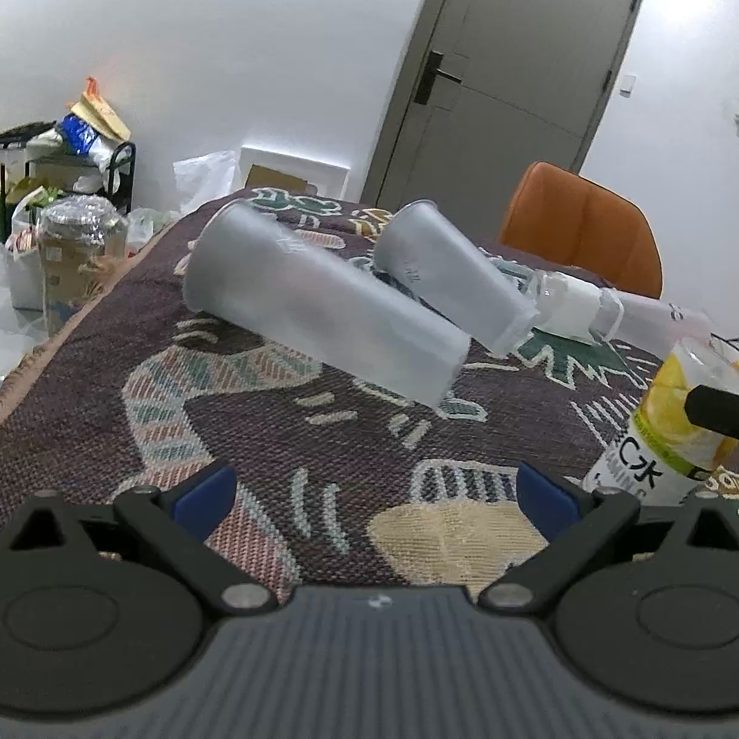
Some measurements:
Query: I'd like to know the width of the frosted plastic cup at pixel (253, 273). Report lengths in inches.
Result: 2.6 inches
Query: What depth does the camera see the frosted plastic cup at pixel (253, 273) at (inches)?
Result: 10.6 inches
Query: The frosted plastic cup at pixel (253, 273), length end to end (inches)?
Result: 7.1 inches
